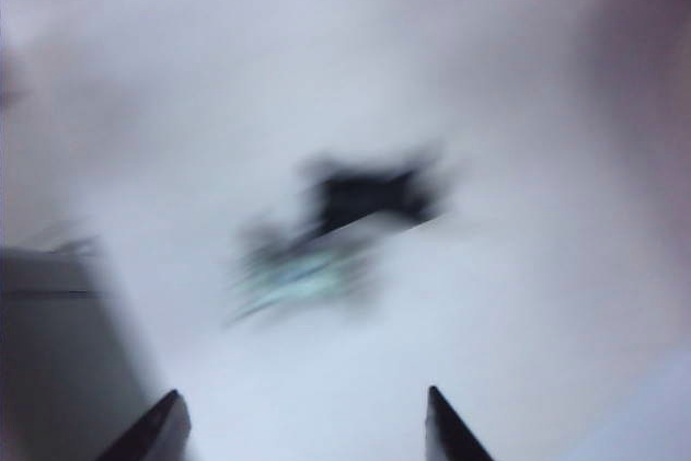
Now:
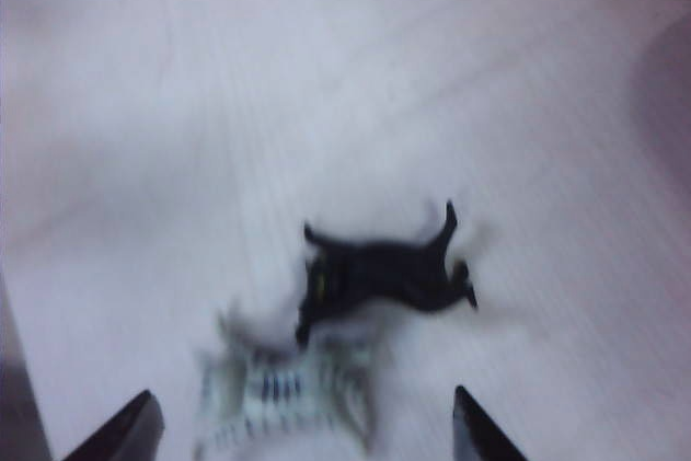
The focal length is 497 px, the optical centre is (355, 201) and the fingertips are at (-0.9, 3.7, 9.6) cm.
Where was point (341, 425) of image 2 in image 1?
[341, 300]
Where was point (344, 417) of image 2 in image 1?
[344, 295]
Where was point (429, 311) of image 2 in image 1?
[409, 223]
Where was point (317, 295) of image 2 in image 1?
[319, 210]
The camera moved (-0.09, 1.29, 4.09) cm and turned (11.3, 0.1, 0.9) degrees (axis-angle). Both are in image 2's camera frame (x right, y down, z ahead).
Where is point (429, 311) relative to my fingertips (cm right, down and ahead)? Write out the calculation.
Match in image 1: (409, 223)
Lens distortion: small
Corrected for the turn = (409, 223) rotated by (-11.3, -0.1, -0.9) degrees = (411, 322)
Parallax in x = 411 - 429 = -18 px
Pixels from centre = 411 - 355 = 56 px
Depth = (focal length * move right - pixels from centre * move ahead) / parallax = (497 * (-0.09) - 56 * 4.09) / (-18) = (-44.73 - 229.04) / (-18) = -273.77 / (-18) = 15.2 cm
Right of the camera = (x - centre x) * depth / focal length = (429 - 355) * 15.2 / 497 = 2.3 cm
Down from the camera = (y - centre y) * depth / focal length = (311 - 201) * 15.2 / 497 = 3.4 cm
Offset = (right, down, depth) - fingertips = (2.3, 3.4, 15.2) - (-0.9, 3.7, 9.6) = (3.2, -0.3, 5.6) cm
Is that point where the fingertips would close? no
